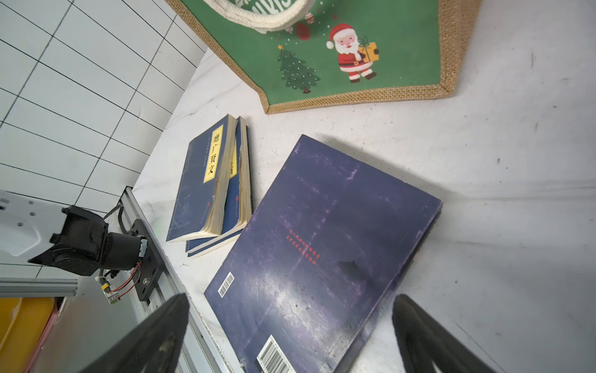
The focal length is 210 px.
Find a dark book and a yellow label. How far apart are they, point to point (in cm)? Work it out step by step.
Dark book: pixel (299, 293), depth: about 18.5 cm
Yellow label: pixel (216, 136), depth: about 35.0 cm
Difference across the image: about 21.2 cm
Depth difference = 35.0 - 18.5 = 16.5 cm
Total distance = sqrt(difference across the image^2 + depth difference^2) = sqrt(21.2^2 + 16.5^2) = 26.9 cm
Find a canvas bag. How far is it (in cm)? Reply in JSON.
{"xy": [413, 36], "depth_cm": 17.0}
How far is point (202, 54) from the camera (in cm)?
68.4
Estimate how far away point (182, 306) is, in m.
0.089
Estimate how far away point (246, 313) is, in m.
0.207
